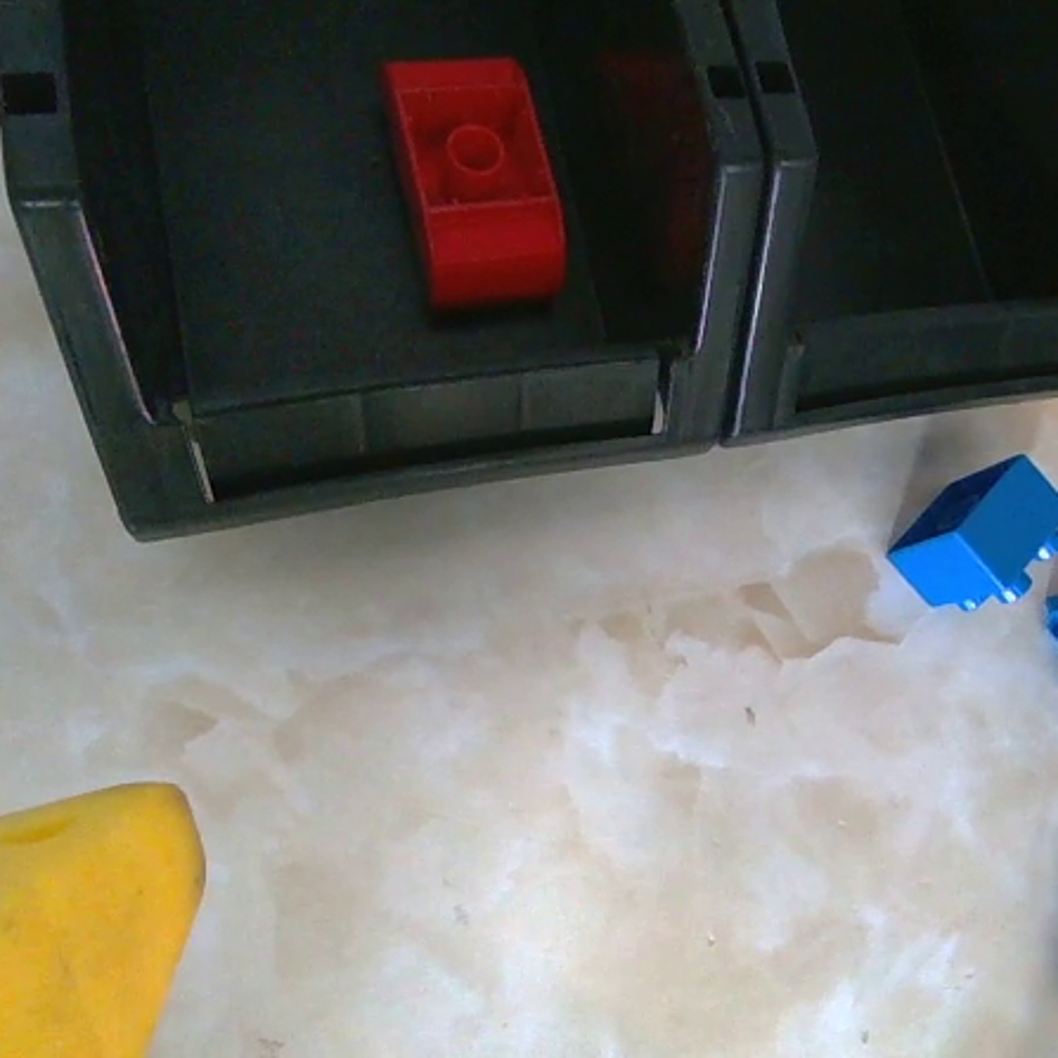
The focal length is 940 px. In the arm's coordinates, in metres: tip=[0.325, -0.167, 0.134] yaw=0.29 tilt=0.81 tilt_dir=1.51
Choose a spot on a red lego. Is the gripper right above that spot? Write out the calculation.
Red lego: at (488, 218)
Spot straight below the gripper: (473, 803)
Gap right in the picture ≈ -0.009 m
Gap up in the picture ≈ 0.126 m
Picture right, in the arm's axes = (cos(yaw), sin(yaw)) = (cos(0.29), sin(0.29)) = (0.958, 0.286)
Picture up, in the arm's axes = (-sin(yaw), cos(yaw)) = (-0.286, 0.958)
Move = gap right × picture right + gap up × picture up = -0.009 × (0.958, 0.286) + 0.126 × (-0.286, 0.958) = (-0.045, 0.118) m
Goal = tip + move = (0.325, -0.167) + (-0.045, 0.118) = (0.280, -0.049) m
Distance to move = √((-0.045)² + 0.118²) = 0.126 m
Lined up (within 0.02 m)? 0.126 ≥ 0.02, so no
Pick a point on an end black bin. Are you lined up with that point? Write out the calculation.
End black bin: at (204, 183)
Spot straight below the gripper: (473, 803)
Gap right in the picture ≈ -0.072 m
Gap up in the picture ≈ 0.136 m
Picture right, in the arm's axes = (cos(yaw), sin(yaw)) = (cos(0.29), sin(0.29)) = (0.958, 0.286)
Picture up, in the arm's axes = (-sin(yaw), cos(yaw)) = (-0.286, 0.958)
Move = gap right × picture right + gap up × picture up = -0.072 × (0.958, 0.286) + 0.136 × (-0.286, 0.958) = (-0.108, 0.110) m
Goal = tip + move = (0.325, -0.167) + (-0.108, 0.110) = (0.217, -0.057) m
Distance to move = √((-0.108)² + 0.110²) = 0.154 m
Lined up (within 0.02 m)? 0.154 ≥ 0.02, so no
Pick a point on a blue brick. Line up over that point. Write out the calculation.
Blue brick: at (992, 524)
Spot straight below the gripper: (473, 803)
Gap right in the picture ≈ 0.113 m
Gap up in the picture ≈ 0.065 m
Picture right, in the arm's axes = (cos(yaw), sin(yaw)) = (cos(0.29), sin(0.29)) = (0.958, 0.286)
Picture up, in the arm's axes = (-sin(yaw), cos(yaw)) = (-0.286, 0.958)
Move = gap right × picture right + gap up × picture up = 0.113 × (0.958, 0.286) + 0.065 × (-0.286, 0.958) = (0.090, 0.095) m
Goal = tip + move = (0.325, -0.167) + (0.090, 0.095) = (0.415, -0.072) m
Distance to move = √(0.090² + 0.095²) = 0.131 m
Lined up before the move (within 0.02 m)? 0.131 ≥ 0.02, so no
